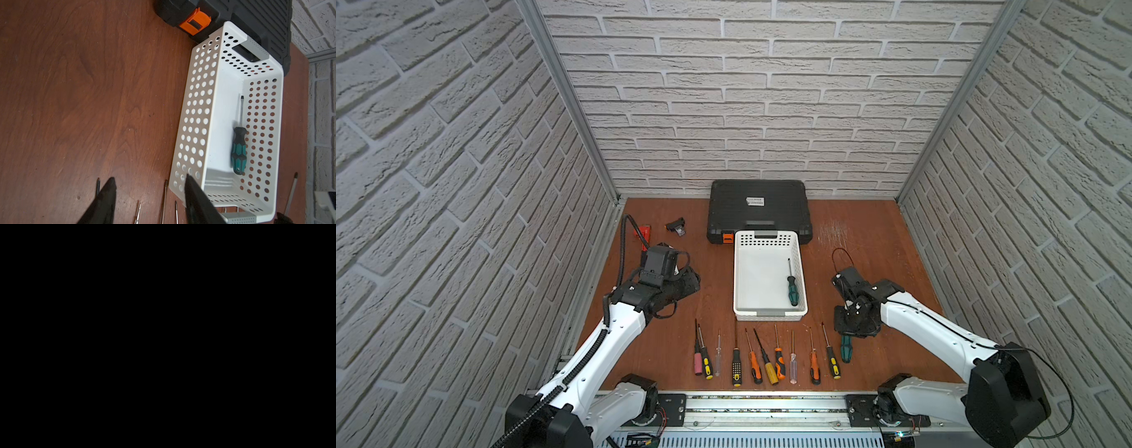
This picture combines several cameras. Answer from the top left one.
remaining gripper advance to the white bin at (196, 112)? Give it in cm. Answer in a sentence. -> The along-axis distance from the fingertips to the white bin at (196, 112) works out to 14.7 cm.
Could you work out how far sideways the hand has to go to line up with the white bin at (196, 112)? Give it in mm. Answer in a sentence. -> Taken left-right from the claw, the white bin at (196, 112) is located 78 mm to the right.
